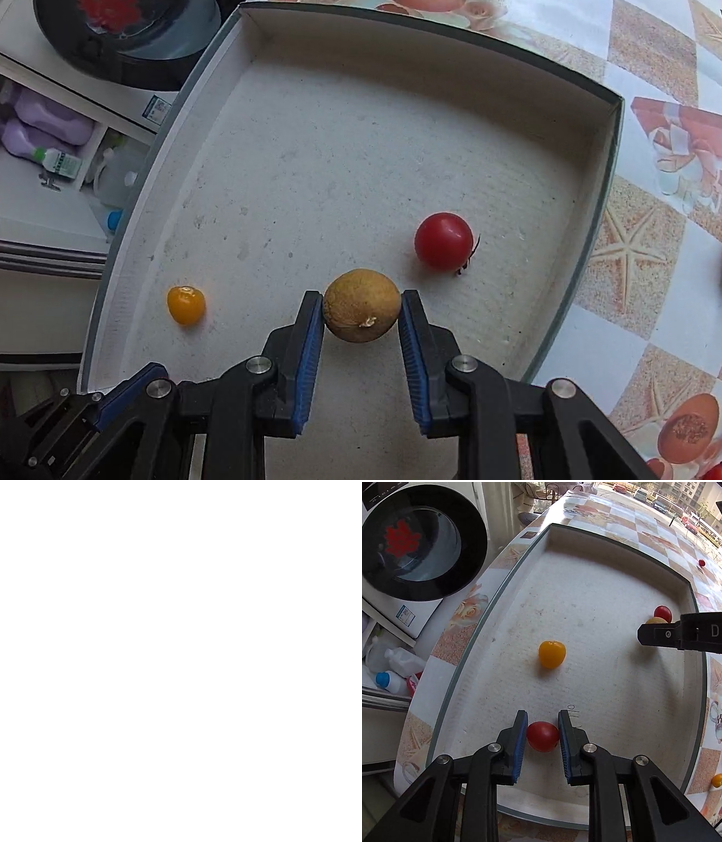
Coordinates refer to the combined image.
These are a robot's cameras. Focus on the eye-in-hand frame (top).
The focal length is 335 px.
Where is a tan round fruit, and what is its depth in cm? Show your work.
Position in the image: (362, 306)
Edge pixels: (323, 306), (400, 306)
Span in the image = 400 - 323 = 77 px
Real span: about 2.6 cm
Depth = focal length * real span / span in the image = 335 * 2.6 / 77 = 11.3 cm
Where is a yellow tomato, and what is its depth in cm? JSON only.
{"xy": [186, 304], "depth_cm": 15.2}
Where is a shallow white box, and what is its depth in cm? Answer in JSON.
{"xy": [604, 150], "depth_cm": 10.1}
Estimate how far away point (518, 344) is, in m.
0.119
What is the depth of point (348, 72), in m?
0.168
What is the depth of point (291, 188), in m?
0.163
